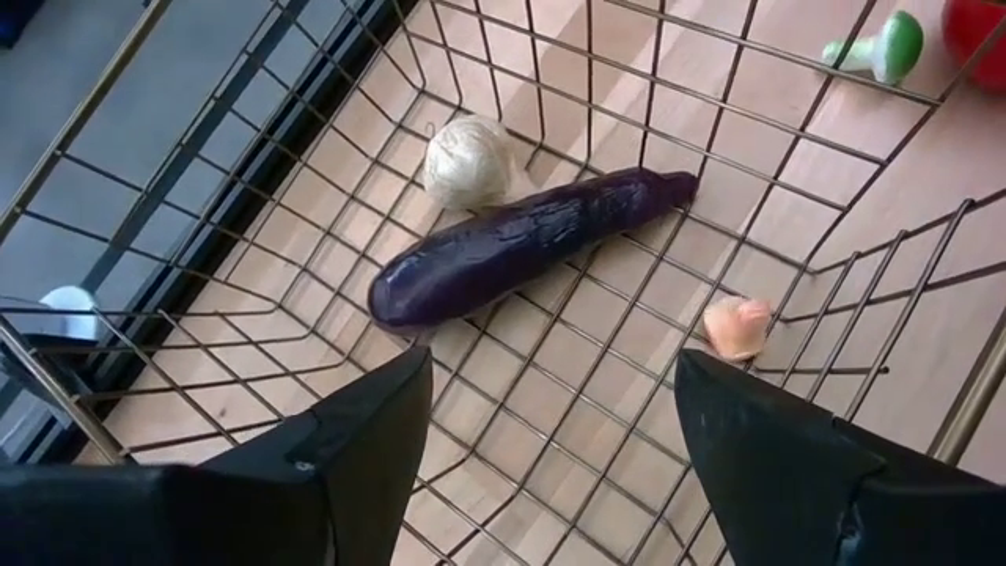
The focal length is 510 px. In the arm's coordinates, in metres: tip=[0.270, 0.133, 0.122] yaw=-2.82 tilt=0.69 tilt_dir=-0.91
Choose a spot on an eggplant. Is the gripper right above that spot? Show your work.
Eggplant: at (527, 247)
Going straight down, the gripper lands at: (609, 413)
Error right in the picture: about -0.028 m
Error up in the picture: about 0.070 m
Picture right, in the arm's axes = (cos(yaw), sin(yaw)) = (cos(-2.82), sin(-2.82)) = (-0.949, -0.316)
Picture up, in the arm's axes = (-sin(yaw), cos(yaw)) = (0.316, -0.949)
Move = error right * picture right + error up * picture up = -0.028 * (-0.949, -0.316) + 0.070 * (0.316, -0.949) = (0.049, -0.058) m
Target = tip + move = (0.270, 0.133) + (0.049, -0.058) = (0.319, 0.075) m
Length of the move = sqrt(0.049^2 + (-0.058)^2) = 0.076 m
Lined up (within 0.02 m)? 0.076 >= 0.02, so no
